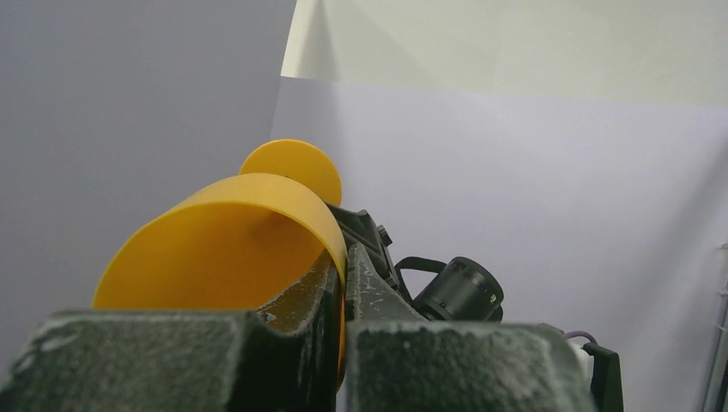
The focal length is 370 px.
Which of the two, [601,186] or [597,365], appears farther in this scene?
[601,186]

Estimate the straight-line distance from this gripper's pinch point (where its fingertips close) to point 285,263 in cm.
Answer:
4.6

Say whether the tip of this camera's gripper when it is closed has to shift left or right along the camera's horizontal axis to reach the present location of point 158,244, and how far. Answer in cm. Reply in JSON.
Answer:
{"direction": "left", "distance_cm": 6.8}

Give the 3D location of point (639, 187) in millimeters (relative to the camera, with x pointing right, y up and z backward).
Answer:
(518, 39, -688)

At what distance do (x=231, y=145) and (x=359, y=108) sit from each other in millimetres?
322

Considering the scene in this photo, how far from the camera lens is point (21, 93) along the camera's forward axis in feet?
1.69

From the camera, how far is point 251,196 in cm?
12.1

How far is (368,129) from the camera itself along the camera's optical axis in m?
0.90

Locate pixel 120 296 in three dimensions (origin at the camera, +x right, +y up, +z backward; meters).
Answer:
(-0.080, -0.029, -0.121)

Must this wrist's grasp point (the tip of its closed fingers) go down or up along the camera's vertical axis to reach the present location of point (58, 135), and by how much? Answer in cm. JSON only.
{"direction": "up", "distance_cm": 13.0}

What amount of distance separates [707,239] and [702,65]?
0.36 m

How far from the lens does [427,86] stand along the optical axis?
92.5cm

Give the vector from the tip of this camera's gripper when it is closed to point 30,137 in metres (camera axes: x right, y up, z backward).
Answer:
(-0.475, 0.120, -0.381)

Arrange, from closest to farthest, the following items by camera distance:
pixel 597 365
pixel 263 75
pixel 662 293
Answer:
pixel 597 365 < pixel 662 293 < pixel 263 75

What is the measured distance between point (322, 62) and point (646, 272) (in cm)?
89.6

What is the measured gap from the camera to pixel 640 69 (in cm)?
77.1

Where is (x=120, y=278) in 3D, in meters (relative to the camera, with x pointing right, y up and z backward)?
(-0.079, -0.023, -0.120)

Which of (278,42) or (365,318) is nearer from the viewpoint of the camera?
(365,318)

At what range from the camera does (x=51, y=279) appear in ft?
1.91

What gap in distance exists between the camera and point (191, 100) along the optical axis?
0.77m

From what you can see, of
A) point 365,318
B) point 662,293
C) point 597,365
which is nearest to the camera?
point 365,318

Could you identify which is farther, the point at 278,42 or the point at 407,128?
the point at 278,42

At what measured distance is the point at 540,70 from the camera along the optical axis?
841 mm

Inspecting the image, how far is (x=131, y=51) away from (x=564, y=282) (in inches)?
35.78

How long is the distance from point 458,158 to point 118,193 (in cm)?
67.5

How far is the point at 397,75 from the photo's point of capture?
954 millimetres

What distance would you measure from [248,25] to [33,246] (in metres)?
0.63
